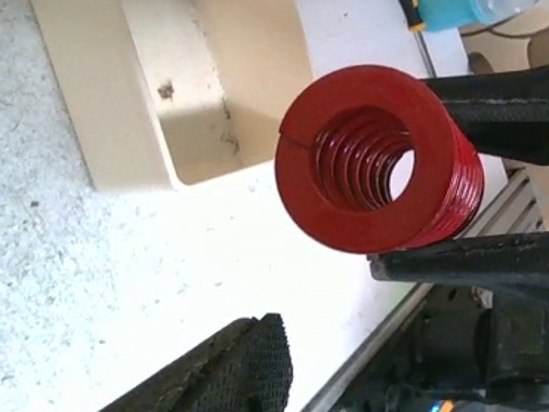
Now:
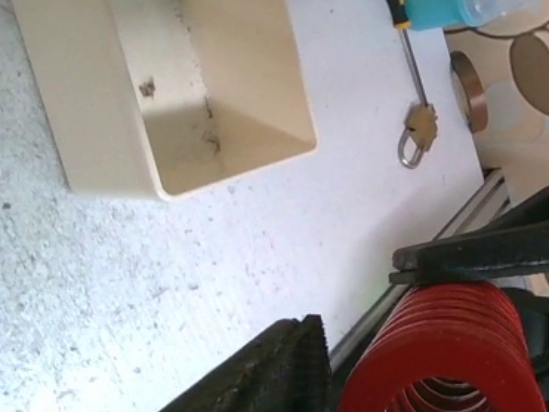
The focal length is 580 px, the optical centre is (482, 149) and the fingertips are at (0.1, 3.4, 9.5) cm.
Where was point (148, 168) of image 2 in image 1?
[162, 155]
